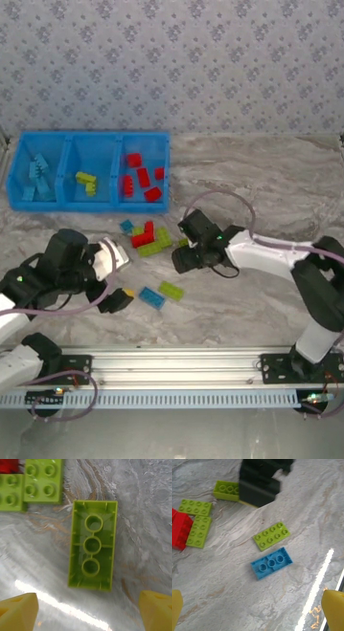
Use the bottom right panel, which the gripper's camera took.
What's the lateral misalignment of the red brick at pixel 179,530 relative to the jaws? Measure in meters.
0.126 m to the left

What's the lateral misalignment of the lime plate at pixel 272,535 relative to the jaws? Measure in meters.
0.039 m to the right

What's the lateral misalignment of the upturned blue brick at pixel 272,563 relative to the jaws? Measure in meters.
0.036 m to the right

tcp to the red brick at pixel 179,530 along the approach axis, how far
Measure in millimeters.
~161 mm

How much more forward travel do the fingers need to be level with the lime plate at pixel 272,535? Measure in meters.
~0.174 m

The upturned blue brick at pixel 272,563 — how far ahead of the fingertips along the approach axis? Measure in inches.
~5.3 in

